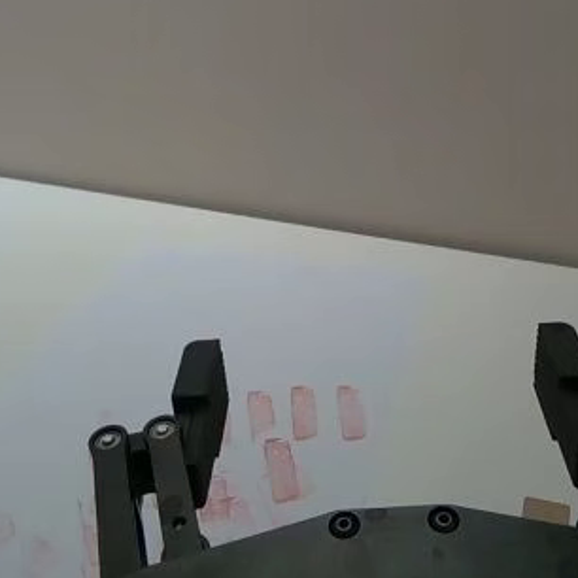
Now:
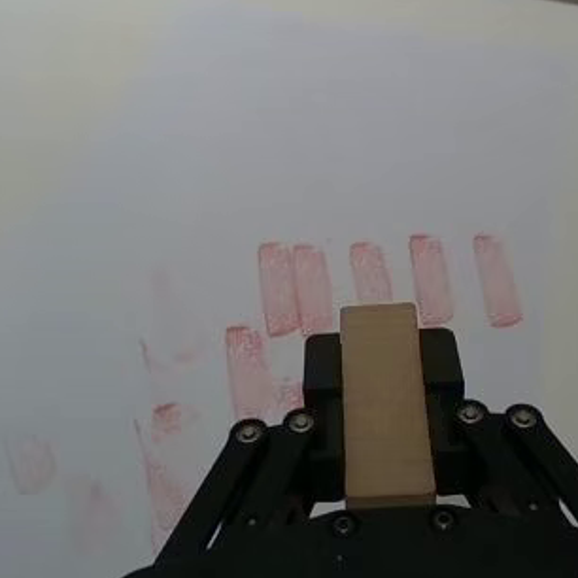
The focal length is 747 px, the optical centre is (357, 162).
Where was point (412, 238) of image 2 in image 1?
[293, 389]
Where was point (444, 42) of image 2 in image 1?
[330, 267]
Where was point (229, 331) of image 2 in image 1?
hidden
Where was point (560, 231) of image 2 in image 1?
[399, 383]
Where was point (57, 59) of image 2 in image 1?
[44, 277]
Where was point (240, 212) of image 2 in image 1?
[170, 372]
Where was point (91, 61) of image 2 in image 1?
[69, 278]
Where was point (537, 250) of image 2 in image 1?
[382, 395]
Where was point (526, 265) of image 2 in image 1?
[373, 404]
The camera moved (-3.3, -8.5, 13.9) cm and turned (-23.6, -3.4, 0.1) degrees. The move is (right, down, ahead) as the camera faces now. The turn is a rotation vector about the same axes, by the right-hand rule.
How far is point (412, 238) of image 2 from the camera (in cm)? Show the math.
Match in image 1: (293, 389)
Lens distortion: small
With the camera's turn undone = (293, 389) rotated by (23.6, 3.4, -0.1) degrees = (340, 74)
Disparity in y = 74 - 238 = -164 px
Pixels from centre = 74 - 162 = -88 px
Depth = (focal length · move down - pixels from centre · move ahead) / disparity = (747 · (-8.5) - (-88) · 13.9) / (-164) = (-6349.5 - (-1223.2)) / (-164) = -5126.3 / (-164) = 31.3 cm
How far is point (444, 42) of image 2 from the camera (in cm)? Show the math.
Match in image 1: (330, 267)
Lens distortion: small
With the camera's turn undone = (330, 267) rotated by (23.6, 3.4, -0.1) degrees = (375, -47)
Disparity in y = -47 - 42 = -89 px
Pixels from centre = -47 - 162 = -209 px
Depth = (focal length · move down - pixels from centre · move ahead) / disparity = (747 · (-8.5) - (-209) · 13.9) / (-89) = (-6349.5 - (-2905.1)) / (-89) = -3444.4 / (-89) = 38.7 cm
